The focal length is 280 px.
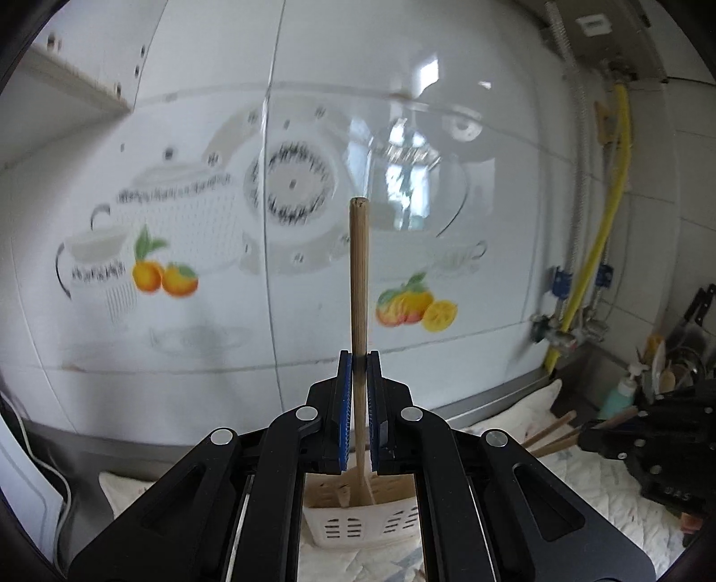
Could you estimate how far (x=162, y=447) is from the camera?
226 mm

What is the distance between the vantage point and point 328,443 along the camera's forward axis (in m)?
0.072

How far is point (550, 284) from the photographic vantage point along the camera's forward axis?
0.351 meters

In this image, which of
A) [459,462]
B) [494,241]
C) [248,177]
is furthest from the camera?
[494,241]

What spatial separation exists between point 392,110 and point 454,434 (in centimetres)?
24.4

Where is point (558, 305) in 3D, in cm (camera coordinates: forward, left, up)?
(32.9, -28.9, -2.3)

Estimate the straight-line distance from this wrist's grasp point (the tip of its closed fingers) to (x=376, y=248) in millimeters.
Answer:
134

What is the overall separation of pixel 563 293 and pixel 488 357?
0.146 metres

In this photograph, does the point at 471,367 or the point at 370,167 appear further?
the point at 471,367

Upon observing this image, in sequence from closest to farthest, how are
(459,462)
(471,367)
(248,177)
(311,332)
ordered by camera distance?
1. (459,462)
2. (248,177)
3. (311,332)
4. (471,367)

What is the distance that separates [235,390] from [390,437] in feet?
0.730

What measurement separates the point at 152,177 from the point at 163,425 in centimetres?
25.7

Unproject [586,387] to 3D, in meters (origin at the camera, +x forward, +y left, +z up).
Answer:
(0.455, -0.529, -0.229)

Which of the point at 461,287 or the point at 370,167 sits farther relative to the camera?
the point at 461,287

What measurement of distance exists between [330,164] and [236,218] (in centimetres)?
8.6

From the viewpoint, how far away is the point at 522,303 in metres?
0.338

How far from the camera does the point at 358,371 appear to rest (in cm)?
11.7

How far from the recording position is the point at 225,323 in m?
0.219

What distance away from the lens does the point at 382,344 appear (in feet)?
0.915

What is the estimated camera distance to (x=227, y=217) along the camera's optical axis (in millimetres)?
194

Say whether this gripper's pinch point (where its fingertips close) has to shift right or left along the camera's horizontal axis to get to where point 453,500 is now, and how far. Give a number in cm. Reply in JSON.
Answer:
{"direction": "right", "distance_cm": 2.1}

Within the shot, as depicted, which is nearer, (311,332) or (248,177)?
(248,177)

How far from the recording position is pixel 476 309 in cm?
30.8

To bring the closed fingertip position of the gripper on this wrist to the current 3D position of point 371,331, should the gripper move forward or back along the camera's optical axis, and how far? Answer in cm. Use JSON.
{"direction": "forward", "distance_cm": 13.8}

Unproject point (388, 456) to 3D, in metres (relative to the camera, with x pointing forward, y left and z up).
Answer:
(0.067, -0.008, -0.046)

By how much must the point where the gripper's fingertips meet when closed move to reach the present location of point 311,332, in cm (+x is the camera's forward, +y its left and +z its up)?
(11.8, 4.5, -0.4)

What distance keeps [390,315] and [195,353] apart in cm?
19.2
